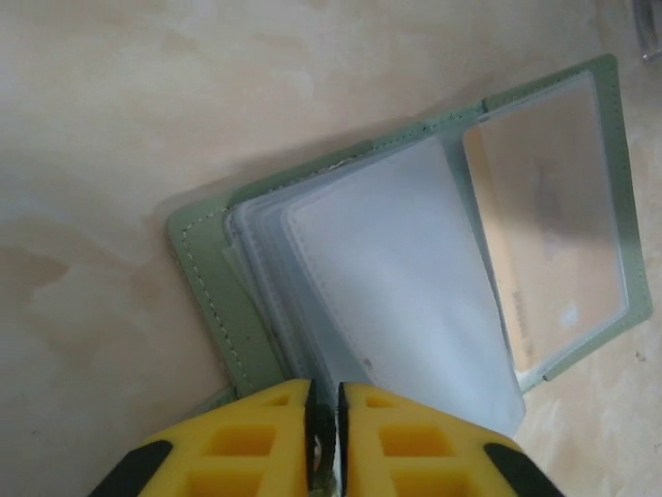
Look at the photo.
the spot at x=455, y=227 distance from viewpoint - 12.9 cm.
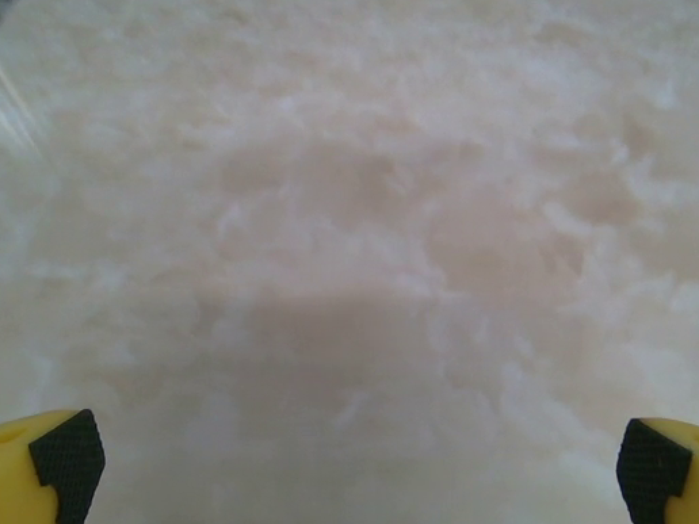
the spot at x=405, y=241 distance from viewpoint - 24.2 cm.
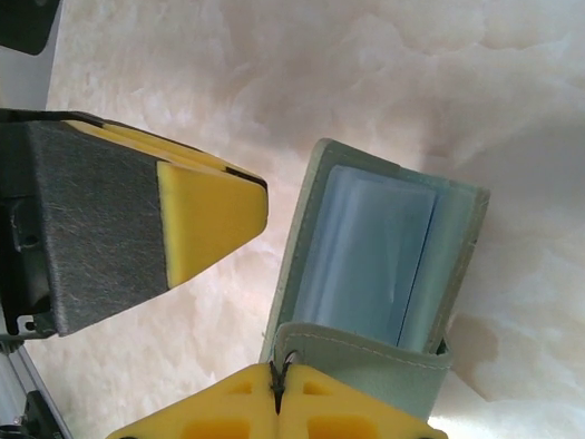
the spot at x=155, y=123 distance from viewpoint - 33.3 cm.
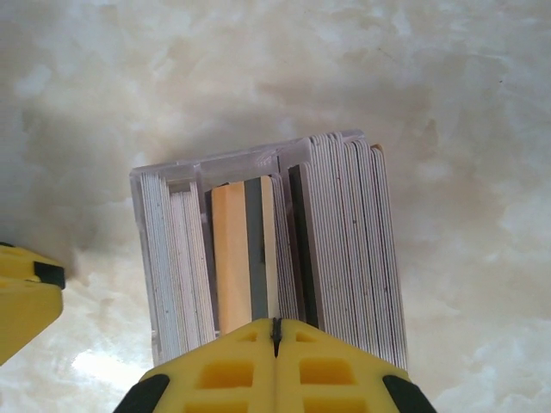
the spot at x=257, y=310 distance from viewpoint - 12.1 cm.
